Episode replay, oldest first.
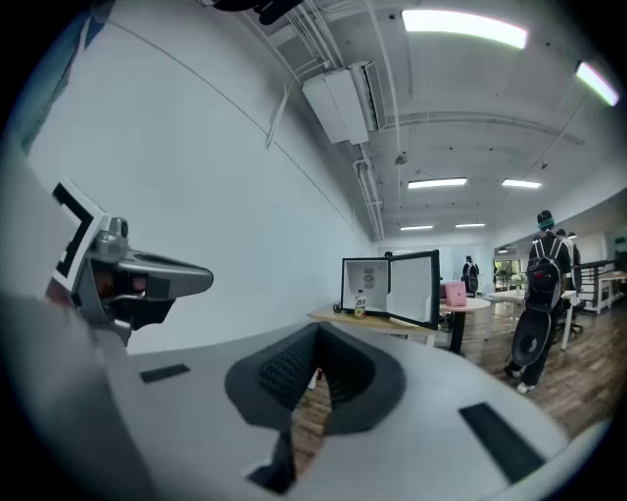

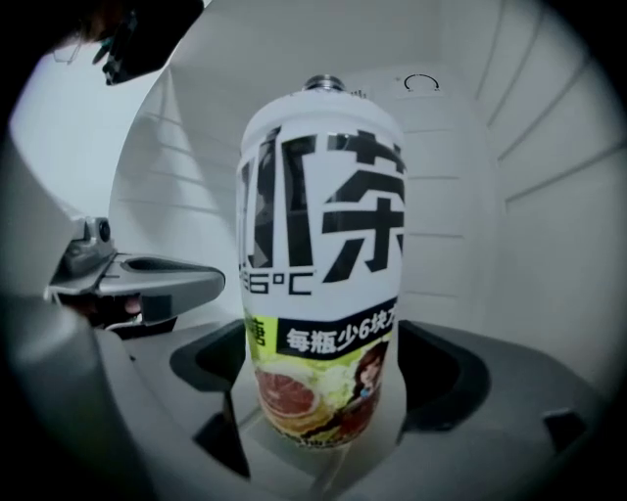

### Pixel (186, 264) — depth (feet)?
0.4 ft

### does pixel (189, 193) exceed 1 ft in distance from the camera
No

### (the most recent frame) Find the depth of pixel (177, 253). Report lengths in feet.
0.6 ft

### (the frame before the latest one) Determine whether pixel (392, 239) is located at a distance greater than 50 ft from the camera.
No

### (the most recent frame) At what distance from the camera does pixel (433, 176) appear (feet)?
0.4 ft

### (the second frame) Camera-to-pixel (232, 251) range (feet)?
0.8 ft

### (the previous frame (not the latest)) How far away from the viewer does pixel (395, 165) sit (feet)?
10.5 ft

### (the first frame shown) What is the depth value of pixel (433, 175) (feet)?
10.3 ft

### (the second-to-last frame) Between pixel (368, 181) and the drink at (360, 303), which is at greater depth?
Pixel (368, 181)

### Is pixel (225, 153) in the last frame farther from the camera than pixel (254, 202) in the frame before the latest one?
No

